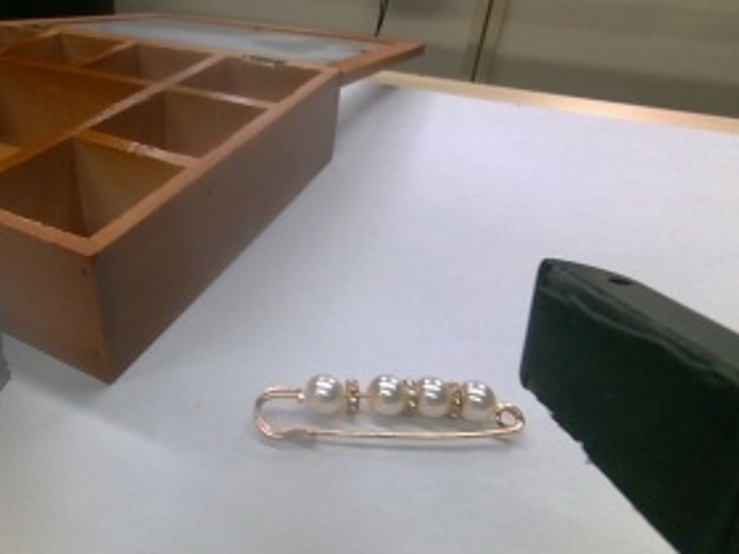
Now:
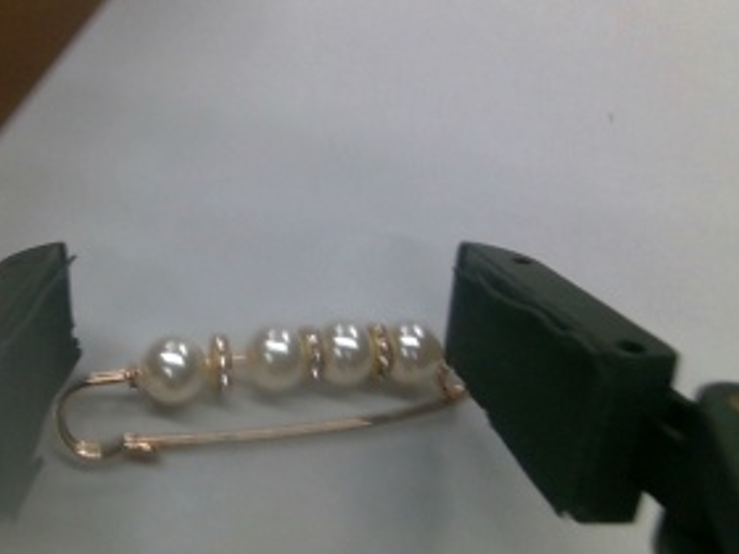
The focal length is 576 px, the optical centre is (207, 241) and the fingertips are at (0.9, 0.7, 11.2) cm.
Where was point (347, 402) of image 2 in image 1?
[433, 431]
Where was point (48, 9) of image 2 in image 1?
[252, 213]
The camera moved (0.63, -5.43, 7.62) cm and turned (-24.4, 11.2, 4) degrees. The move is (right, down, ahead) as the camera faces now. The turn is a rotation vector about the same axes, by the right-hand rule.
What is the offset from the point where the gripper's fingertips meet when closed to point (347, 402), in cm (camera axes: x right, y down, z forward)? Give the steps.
Same point in image 1: (433, 431)
Lens distortion: small
Without the rotation = (433, 431) rotated by (24.4, -11.2, -4) degrees = (307, 164)
Disparity in y = 164 - 402 = -238 px
Pixels from centre = 164 - 241 = -77 px
Depth = (focal length * move down - pixels from centre * move ahead) / disparity = (576 * (-5.43) - (-77) * 7.62) / (-238) = (-3127.68 - (-586.74)) / (-238) = -2540.94 / (-238) = 10.7 cm
Right of the camera = (x - centre x) * depth / focal length = (347 - 207) * 10.7 / 576 = 2.6 cm
Down from the camera = (y - centre y) * depth / focal length = (402 - 241) * 10.7 / 576 = 3.0 cm
Offset = (right, down, depth) - fingertips = (2.6, 3.0, 10.7) - (0.9, 0.7, 11.2) = (1.7, 2.3, -0.5) cm
Would closing now pinch that exact spot? no
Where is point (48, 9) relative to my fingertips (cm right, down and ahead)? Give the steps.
Same point in image 1: (252, 213)
Lens distortion: small
Without the rotation = (252, 213) rotated by (24.4, -11.2, -4) degrees = (124, -56)
Disparity in x = 124 - 48 = 76 px
Pixels from centre = 124 - 207 = -83 px
Depth = (focal length * move right - pixels from centre * move ahead) / disparity = (576 * 0.63 - (-83) * 7.62) / 76 = (362.88 - (-632.46)) / 76 = 995.34 / 76 = 13.1 cm
Right of the camera = (x - centre x) * depth / focal length = (48 - 207) * 13.1 / 576 = -3.6 cm
Down from the camera = (y - centre y) * depth / focal length = (9 - 241) * 13.1 / 576 = -5.3 cm
Offset = (right, down, depth) - fingertips = (-3.6, -5.3, 13.1) - (0.9, 0.7, 11.2) = (-4.5, -6.0, 1.9) cm
Would closing now pinch that exact spot? no
